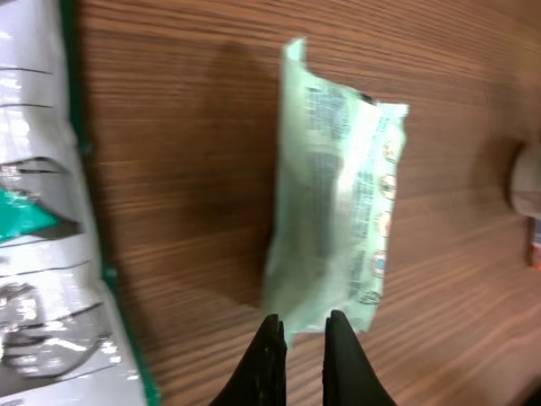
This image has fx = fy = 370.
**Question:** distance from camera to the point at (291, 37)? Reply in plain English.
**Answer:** About 16.9 cm.

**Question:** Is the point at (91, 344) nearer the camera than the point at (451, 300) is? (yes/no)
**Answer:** Yes.

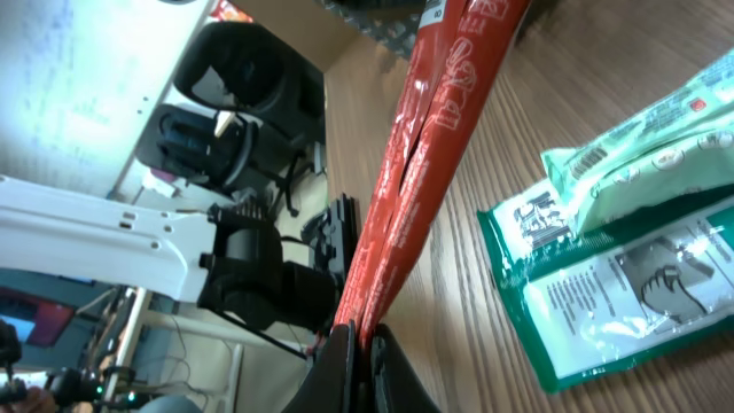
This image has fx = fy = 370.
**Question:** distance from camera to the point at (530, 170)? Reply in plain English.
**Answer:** About 30.3 cm.

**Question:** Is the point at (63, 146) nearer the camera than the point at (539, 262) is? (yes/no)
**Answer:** No.

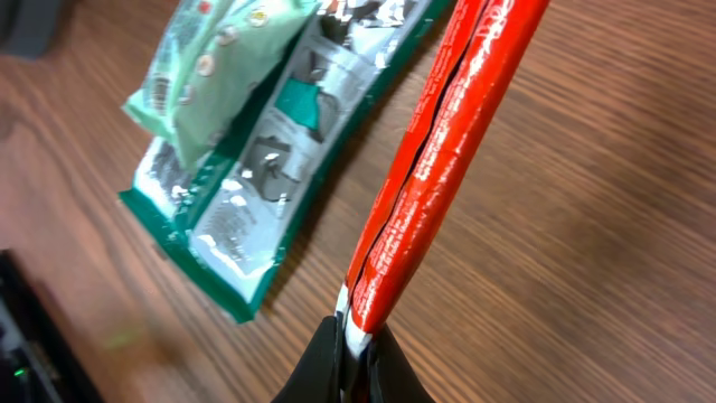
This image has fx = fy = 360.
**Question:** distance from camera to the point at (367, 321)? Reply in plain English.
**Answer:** About 7.4 cm.

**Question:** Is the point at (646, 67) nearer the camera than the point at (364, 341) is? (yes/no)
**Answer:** No.

